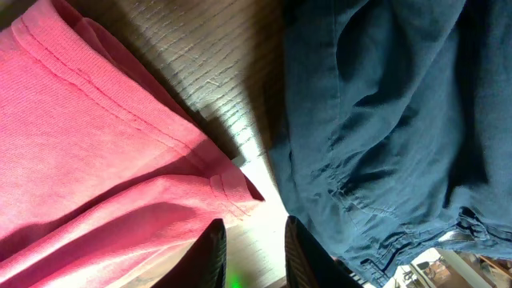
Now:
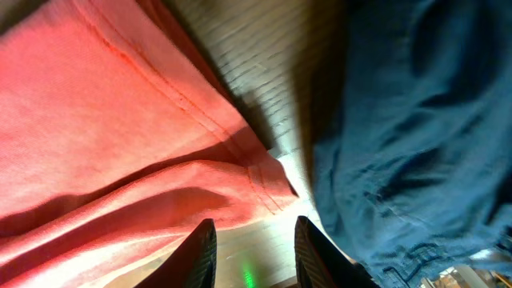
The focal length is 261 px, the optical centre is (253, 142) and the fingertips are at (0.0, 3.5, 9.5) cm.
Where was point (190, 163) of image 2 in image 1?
[155, 179]
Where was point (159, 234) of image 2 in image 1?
[131, 253]
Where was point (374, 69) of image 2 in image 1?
[309, 77]
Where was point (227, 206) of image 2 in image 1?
[195, 217]
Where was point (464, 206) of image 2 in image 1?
[424, 192]
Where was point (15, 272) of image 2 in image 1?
out of view
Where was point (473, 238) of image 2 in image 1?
[436, 221]
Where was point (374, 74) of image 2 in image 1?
[308, 82]
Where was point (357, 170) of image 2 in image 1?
[315, 170]
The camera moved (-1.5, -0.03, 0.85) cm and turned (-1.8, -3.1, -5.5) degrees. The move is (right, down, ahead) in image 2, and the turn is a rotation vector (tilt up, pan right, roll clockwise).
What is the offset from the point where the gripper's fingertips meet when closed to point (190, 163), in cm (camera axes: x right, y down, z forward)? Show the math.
In image 1: (155, 179)
Lens distortion: small
Corrected for the turn = (155, 179) rotated by (1.8, 3.1, 5.5) degrees = (168, 161)
Parallax in x = 168 - 190 = -22 px
Pixels from centre = 168 - 253 = -85 px
Depth = (focal length · move right - pixels from centre · move ahead) / parallax = (261 · (-1.5) - (-85) · 0.85) / (-22) = (-391.5 - (-72.25)) / (-22) = -319.25 / (-22) = 14.5 cm
Right of the camera = (x - centre x) · depth / focal length = (190 - 253) · 14.5 / 261 = -3.5 cm
Down from the camera = (y - centre y) · depth / focal length = (163 - 142) · 14.5 / 261 = 1.2 cm
Offset = (right, down, depth) - fingertips = (-3.5, 1.2, 14.5) - (0.0, 3.5, 9.5) = (-3.5, -2.3, 5.0) cm
If I closed now, would that point be between the fingertips? no
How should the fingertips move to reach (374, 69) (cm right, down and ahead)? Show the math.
In image 1: (309, 77)
Lens distortion: small
Corrected for the turn = (309, 77) rotated by (1.8, 3.1, 5.5) degrees = (331, 74)
Parallax in x = 331 - 374 = -43 px
Pixels from centre = 331 - 253 = 78 px
Depth = (focal length · move right - pixels from centre · move ahead) / parallax = (261 · (-1.5) - 78 · 0.85) / (-43) = (-391.5 - 66.3) / (-43) = -457.8 / (-43) = 10.6 cm
Right of the camera = (x - centre x) · depth / focal length = (374 - 253) · 10.6 / 261 = 4.9 cm
Down from the camera = (y - centre y) · depth / focal length = (69 - 142) · 10.6 / 261 = -3.0 cm
Offset = (right, down, depth) - fingertips = (4.9, -3.0, 10.6) - (0.0, 3.5, 9.5) = (4.9, -6.5, 1.1) cm
If I closed now, would that point be between the fingertips? no
